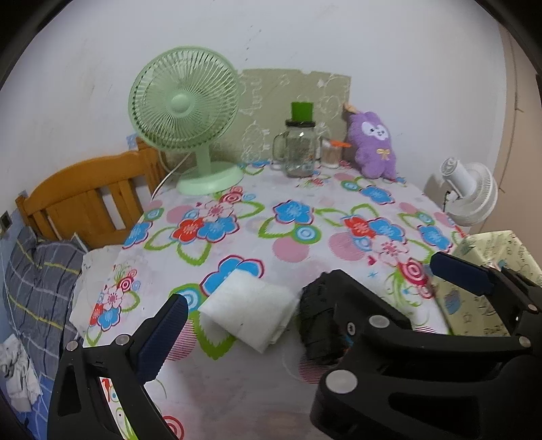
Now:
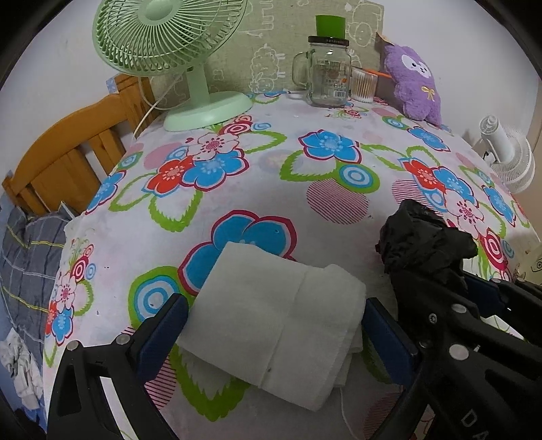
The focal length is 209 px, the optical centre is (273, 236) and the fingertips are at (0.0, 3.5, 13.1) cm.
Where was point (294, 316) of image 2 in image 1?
[257, 299]
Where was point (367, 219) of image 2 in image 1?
[307, 259]
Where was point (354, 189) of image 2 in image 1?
[302, 242]
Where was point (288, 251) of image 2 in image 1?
[260, 276]
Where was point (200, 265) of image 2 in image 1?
[212, 283]
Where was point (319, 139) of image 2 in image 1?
[286, 208]
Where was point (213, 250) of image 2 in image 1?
[219, 275]
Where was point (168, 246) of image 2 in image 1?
[192, 273]
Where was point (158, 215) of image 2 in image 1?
[183, 255]
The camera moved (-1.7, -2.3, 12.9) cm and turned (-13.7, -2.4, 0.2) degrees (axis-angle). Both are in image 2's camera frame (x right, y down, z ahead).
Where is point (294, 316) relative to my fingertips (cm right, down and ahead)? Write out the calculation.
Same point in image 1: (257, 299)
Lens distortion: small
Corrected for the turn = (257, 299) rotated by (13.7, 2.4, -0.2) degrees = (266, 247)
Parallax in y = 247 − 316 = -69 px
Pixels from centre = 247 − 236 = 11 px
Depth = (focal length × move down − pixels from centre × move ahead) / parallax = (209 × (-2.3) − 11 × 12.9) / (-69) = (-480.7 − 141.9) / (-69) = -622.6 / (-69) = 9.0 cm
Right of the camera ≈ 1.0 cm
Down from the camera ≈ 3.7 cm
Offset = (right, down, depth) − fingertips = (1.0, 3.7, 9.0) − (0.0, 3.5, 13.1) = (1.0, 0.2, -4.1) cm
Would closing now pinch that exact spot? maybe
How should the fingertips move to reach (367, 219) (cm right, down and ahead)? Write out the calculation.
Same point in image 1: (307, 259)
Lens distortion: too large to triangulate
Depth by eye ≈ 15.7 cm
Right of the camera ≈ 7.6 cm
Down from the camera ≈ -1.3 cm
Offset = (right, down, depth) − fingertips = (7.6, -1.3, 15.7) − (0.0, 3.5, 13.1) = (7.6, -4.8, 2.6) cm
Would closing now pinch that exact spot? no
